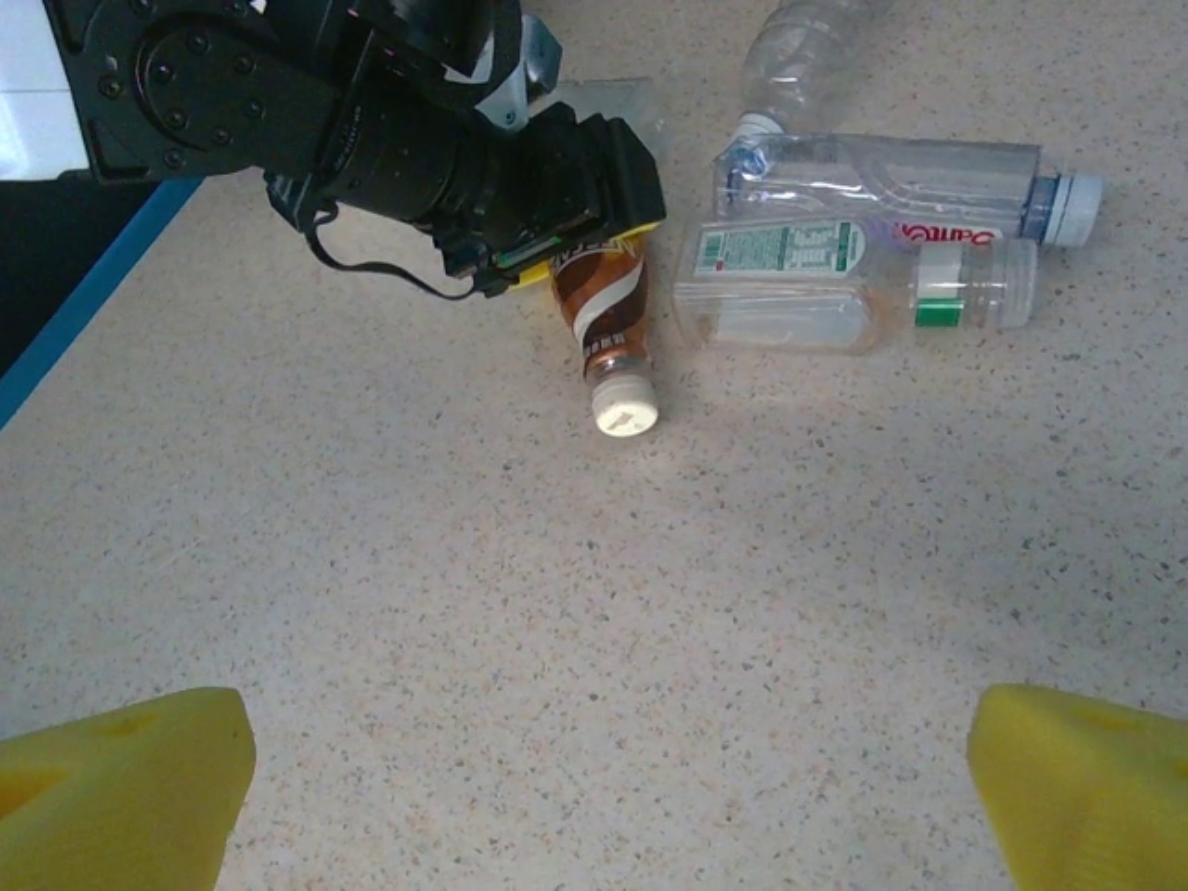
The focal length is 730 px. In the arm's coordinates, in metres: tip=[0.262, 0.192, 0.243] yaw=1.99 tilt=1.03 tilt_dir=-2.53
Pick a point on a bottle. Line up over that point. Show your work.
Bottle: pixel (607, 316)
Where the gripper would land: (784, 831)
Error right in the picture ≈ -0.054 m
Error up in the picture ≈ 0.235 m
Picture right, in the arm's axes = (cos(yaw), sin(yaw)) = (cos(1.99), sin(1.99)) = (-0.407, 0.913)
Picture up, in the arm's axes = (-sin(yaw), cos(yaw)) = (-0.913, -0.407)
Move = error right × picture right + error up × picture up = -0.054 × (-0.407, 0.913) + 0.235 × (-0.913, -0.407) = (-0.193, -0.145) m
Goal = tip + move = (0.262, 0.192) + (-0.193, -0.145) = (0.069, 0.047) m
Distance to move = √((-0.193)² + (-0.145)²) = 0.241 m
Lined up before moving (within 0.02 m)? 0.241 ≥ 0.02, so no
